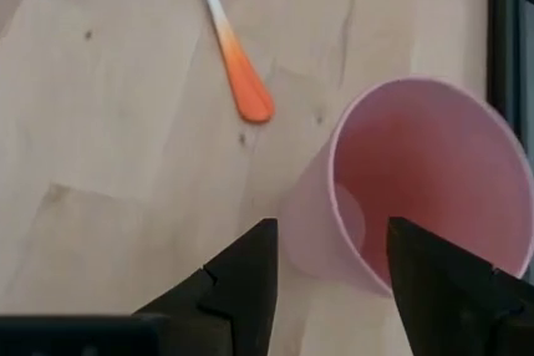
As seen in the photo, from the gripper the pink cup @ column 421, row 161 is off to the right.
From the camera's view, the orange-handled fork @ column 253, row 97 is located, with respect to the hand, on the left.
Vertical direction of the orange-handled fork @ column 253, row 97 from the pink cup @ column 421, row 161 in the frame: up
